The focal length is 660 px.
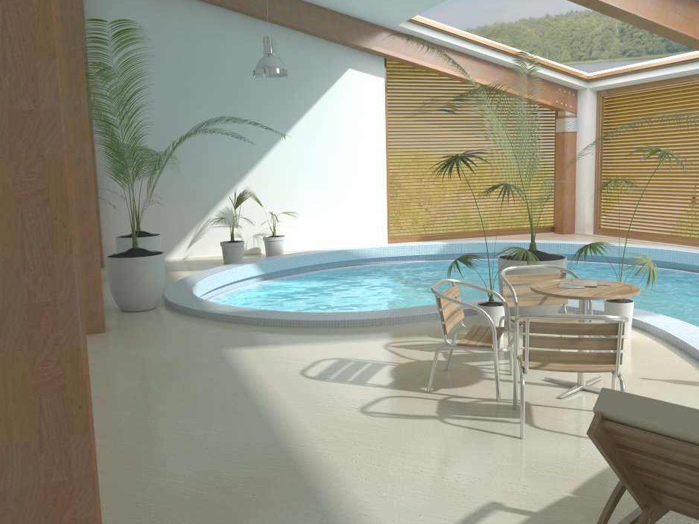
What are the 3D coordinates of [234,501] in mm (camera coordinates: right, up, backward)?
(-549, -1149, -3172)

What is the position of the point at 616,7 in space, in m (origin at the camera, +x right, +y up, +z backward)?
(3.31, 3.16, -8.26)

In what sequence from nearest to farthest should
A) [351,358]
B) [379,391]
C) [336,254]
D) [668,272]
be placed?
[379,391] → [351,358] → [668,272] → [336,254]

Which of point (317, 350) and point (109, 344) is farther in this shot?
point (109, 344)

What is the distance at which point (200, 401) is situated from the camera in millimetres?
4569

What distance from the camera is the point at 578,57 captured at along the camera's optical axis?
18.7 m

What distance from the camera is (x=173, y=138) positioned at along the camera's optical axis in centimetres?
1170

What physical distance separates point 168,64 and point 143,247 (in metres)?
3.71

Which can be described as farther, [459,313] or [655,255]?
[655,255]

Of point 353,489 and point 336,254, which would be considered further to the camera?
point 336,254

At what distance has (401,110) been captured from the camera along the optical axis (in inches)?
537

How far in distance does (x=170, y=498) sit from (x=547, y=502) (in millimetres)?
1795

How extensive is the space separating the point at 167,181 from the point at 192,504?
9311mm

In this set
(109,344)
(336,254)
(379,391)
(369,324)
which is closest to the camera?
(379,391)

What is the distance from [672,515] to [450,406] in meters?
1.60

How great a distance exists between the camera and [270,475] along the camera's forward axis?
3.44 m

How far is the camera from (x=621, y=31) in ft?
59.7

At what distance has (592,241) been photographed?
1312 cm

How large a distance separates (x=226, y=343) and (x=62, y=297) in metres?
4.38

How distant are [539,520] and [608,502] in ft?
2.46

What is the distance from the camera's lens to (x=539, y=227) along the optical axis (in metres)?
15.2

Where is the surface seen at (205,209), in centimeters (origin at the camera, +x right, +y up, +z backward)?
(-262, 95, -1205)

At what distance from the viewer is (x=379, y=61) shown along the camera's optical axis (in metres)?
12.9
